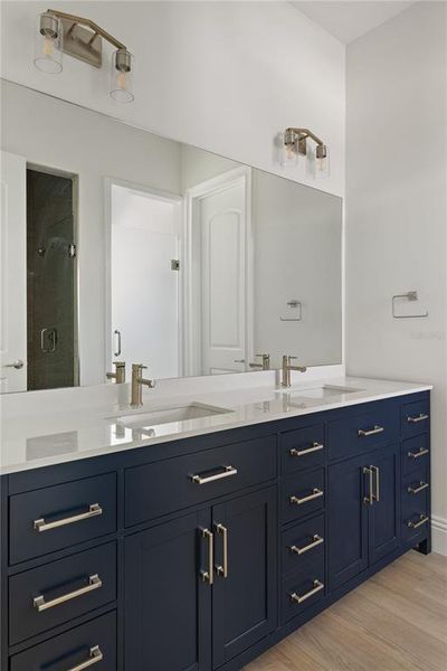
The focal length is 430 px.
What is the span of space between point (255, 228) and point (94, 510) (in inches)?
63.7

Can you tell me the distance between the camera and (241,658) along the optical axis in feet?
4.55

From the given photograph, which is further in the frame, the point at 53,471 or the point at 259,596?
the point at 259,596

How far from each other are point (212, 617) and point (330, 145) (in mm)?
2534

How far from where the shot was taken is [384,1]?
2.40m

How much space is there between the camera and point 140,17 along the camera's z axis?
174cm

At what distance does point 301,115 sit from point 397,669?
260 cm

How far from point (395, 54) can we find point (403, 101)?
0.29 m

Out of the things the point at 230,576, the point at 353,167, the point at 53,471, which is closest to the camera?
the point at 53,471

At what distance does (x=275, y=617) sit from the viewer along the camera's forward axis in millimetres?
1492

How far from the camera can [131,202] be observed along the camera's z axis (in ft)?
5.71

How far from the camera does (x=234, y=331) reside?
6.95 feet

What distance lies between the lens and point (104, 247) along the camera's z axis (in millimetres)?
1661

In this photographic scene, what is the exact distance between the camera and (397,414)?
210cm

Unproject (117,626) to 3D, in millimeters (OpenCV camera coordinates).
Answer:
(-268, 740, 1101)

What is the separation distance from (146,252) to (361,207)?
5.06 ft

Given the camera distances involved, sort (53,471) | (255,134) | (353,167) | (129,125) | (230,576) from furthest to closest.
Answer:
(353,167), (255,134), (129,125), (230,576), (53,471)

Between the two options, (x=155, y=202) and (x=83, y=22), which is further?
(x=155, y=202)

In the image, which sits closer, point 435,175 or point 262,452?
point 262,452

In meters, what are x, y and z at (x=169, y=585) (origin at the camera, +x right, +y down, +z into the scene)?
(-0.15, 0.70, 1.21)

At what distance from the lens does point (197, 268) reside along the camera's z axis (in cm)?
197

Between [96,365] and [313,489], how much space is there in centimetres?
95

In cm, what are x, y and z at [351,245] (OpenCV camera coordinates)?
(81, -57, 275)
